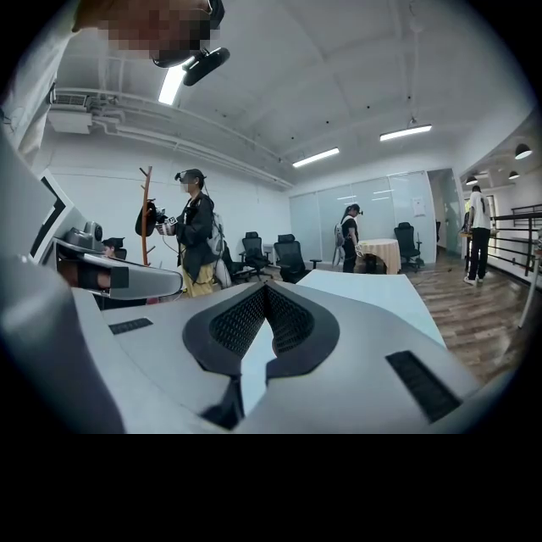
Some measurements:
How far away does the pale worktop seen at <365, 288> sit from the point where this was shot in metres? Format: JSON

{"estimate_m": 0.64}

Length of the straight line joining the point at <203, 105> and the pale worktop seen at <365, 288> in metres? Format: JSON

{"estimate_m": 3.39}

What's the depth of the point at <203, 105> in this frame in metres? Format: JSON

{"estimate_m": 1.81}

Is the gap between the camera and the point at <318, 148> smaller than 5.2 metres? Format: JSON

{"estimate": true}

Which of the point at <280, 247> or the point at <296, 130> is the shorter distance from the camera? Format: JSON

{"estimate": "point at <280, 247>"}

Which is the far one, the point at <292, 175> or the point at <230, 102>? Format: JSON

{"estimate": "point at <292, 175>"}

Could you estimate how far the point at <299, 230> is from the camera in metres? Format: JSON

{"estimate_m": 4.04}

